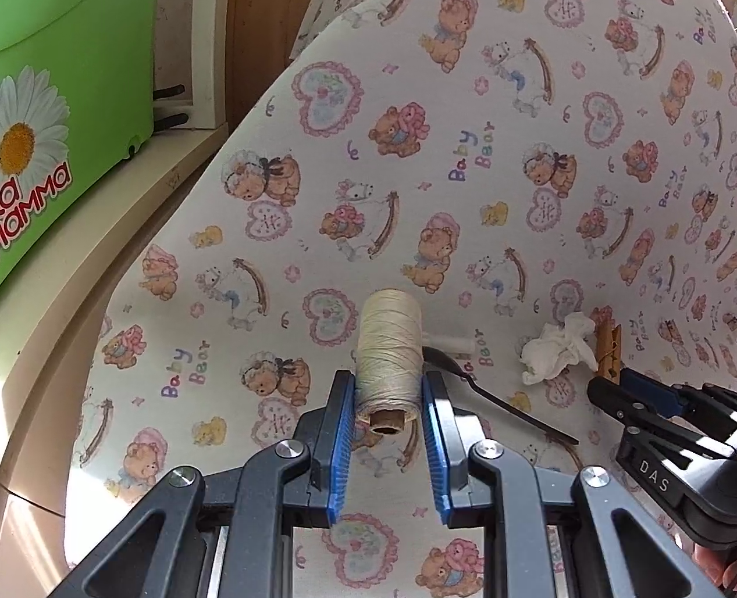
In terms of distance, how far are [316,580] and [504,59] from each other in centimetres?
27.1

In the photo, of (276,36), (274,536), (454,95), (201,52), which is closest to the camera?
(274,536)

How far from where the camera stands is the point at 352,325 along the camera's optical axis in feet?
0.704

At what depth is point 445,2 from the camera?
126 mm

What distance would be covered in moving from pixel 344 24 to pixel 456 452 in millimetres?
174

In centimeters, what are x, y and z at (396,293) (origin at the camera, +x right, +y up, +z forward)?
(1.1, 0.2, 13.7)

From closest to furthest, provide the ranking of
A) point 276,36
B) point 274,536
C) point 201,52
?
point 274,536 < point 201,52 < point 276,36

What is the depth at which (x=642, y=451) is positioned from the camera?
111 millimetres

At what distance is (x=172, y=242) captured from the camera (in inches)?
6.84

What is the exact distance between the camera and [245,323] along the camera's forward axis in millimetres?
203

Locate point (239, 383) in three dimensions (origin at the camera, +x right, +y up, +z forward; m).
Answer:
(-0.069, -0.045, 0.180)

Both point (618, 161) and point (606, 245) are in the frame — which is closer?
point (618, 161)

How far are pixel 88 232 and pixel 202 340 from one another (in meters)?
0.147

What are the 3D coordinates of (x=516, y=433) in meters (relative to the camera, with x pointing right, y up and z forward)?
(0.082, -0.076, 0.177)

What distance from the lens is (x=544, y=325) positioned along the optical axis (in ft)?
0.735

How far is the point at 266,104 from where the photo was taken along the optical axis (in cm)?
14.4

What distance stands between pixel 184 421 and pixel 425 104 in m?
0.204

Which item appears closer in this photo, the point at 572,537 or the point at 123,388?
the point at 572,537

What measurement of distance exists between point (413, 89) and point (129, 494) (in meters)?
0.243

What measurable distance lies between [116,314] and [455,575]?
0.244 m

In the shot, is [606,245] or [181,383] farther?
[606,245]

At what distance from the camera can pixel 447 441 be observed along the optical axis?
0.274ft

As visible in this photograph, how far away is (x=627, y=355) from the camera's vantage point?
225 mm
